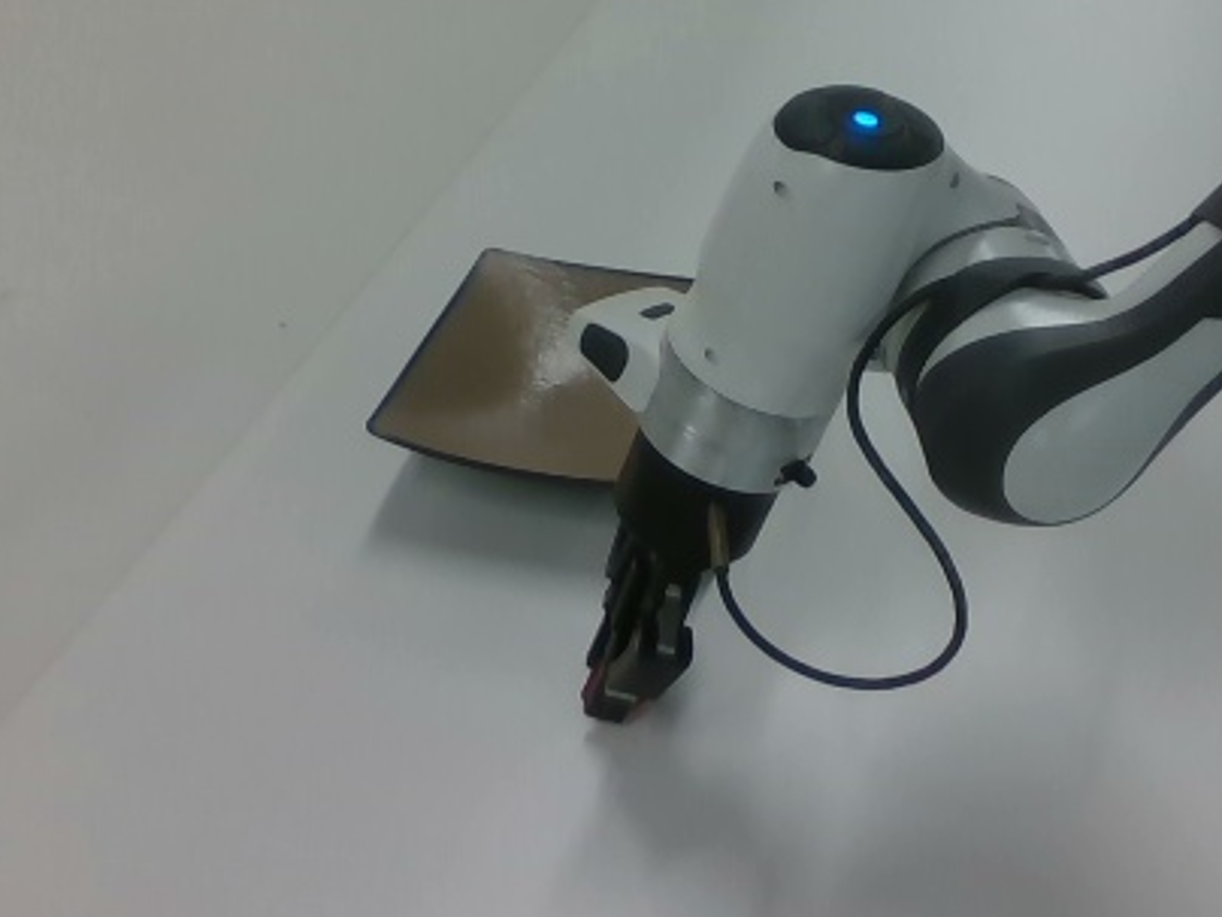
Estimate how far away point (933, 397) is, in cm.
77.0
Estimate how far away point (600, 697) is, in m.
0.94
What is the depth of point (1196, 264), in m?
0.73
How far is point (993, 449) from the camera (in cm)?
74.4
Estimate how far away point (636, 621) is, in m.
0.91
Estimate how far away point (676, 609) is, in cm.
88.0
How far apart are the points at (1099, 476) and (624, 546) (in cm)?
26.3
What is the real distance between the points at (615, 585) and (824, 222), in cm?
27.1
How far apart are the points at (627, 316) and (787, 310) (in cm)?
11.2
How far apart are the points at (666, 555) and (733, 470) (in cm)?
6.5
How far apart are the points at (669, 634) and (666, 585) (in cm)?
2.3
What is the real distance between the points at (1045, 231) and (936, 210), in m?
0.06
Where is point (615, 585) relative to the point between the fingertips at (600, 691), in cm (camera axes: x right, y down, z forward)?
0.8, -5.9, -2.6
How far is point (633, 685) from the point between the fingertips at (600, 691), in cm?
6.9
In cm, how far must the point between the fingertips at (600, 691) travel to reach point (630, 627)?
7.2
